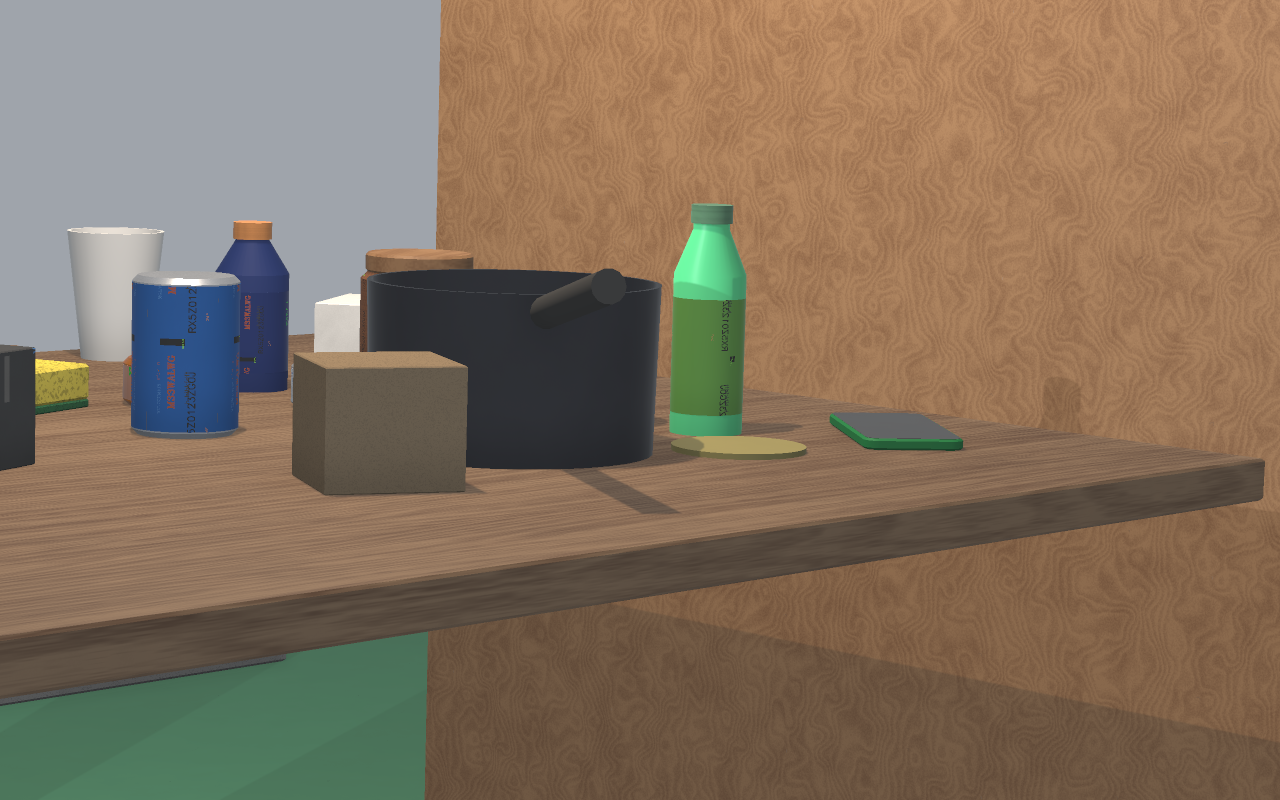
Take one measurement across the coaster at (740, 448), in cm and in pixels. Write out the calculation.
True size ≈ 9.5 cm
Edges: (671, 448), (806, 448)
Apparent size = 806 - 671 = 135 px
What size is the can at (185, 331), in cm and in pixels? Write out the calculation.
True size ≈ 11.4 cm
Edges: (185, 271), (185, 438)
Apparent size = 438 - 271 = 167 px
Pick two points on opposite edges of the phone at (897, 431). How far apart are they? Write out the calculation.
True size ≈ 8.0 cm
Edges: (840, 430), (951, 432)
Apparent size = √((951 - 840)² + (432 - 430)²) = 111 px
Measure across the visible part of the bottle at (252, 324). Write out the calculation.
True size ≈ 13.1 cm
Edges: (252, 221), (252, 392)
Apparent size = 392 - 221 = 171 px
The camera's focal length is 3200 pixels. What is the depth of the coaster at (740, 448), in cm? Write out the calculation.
Depth = focal length × true size / apparent size = 3200 × 9.5 / 135 = 225.2 cm
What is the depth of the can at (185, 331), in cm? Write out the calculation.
Depth = focal length × true size / apparent size = 3200 × 11.4 / 167 = 218.4 cm
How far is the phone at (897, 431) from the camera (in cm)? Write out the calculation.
Depth = focal length × true size / apparent size = 3200 × 8.0 / 111 = 230.6 cm
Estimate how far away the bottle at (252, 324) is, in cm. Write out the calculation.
Depth = focal length × true size / apparent size = 3200 × 13.1 / 171 = 245.1 cm
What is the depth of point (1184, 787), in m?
2.473
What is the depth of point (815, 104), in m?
2.690
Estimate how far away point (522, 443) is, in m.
2.086
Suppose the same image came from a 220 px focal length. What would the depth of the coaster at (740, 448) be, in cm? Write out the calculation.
Depth = focal length × true size / apparent size = 220 × 9.5 / 135 = 15.5 cm
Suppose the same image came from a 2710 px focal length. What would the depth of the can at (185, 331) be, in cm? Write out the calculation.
Depth = focal length × true size / apparent size = 2710 × 11.4 / 167 = 185.0 cm
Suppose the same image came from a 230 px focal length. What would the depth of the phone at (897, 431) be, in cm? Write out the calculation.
Depth = focal length × true size / apparent size = 230 × 8.0 / 111 = 16.6 cm
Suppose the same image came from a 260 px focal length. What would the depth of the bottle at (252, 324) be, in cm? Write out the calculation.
Depth = focal length × true size / apparent size = 260 × 13.1 / 171 = 19.9 cm
